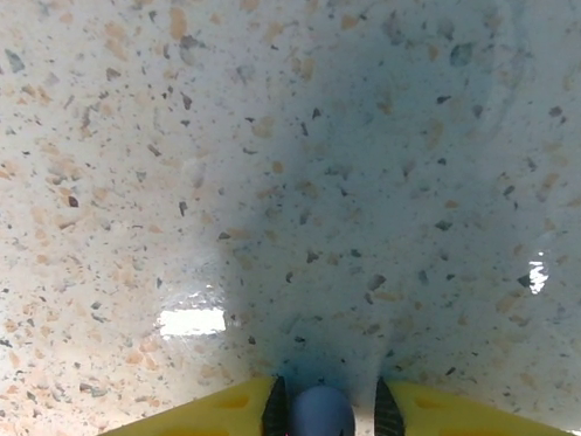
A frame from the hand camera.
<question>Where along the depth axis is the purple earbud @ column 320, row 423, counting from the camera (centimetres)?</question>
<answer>About 8.3 cm.</answer>
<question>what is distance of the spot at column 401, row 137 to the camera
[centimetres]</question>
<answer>About 7.3 cm.</answer>
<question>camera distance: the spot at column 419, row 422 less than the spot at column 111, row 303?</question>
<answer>Yes.</answer>
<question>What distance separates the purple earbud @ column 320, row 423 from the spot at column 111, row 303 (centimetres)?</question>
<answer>About 4.8 cm.</answer>
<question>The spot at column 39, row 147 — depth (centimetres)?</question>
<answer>About 8.7 cm.</answer>
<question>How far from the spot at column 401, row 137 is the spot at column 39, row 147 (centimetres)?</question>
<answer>About 6.5 cm.</answer>
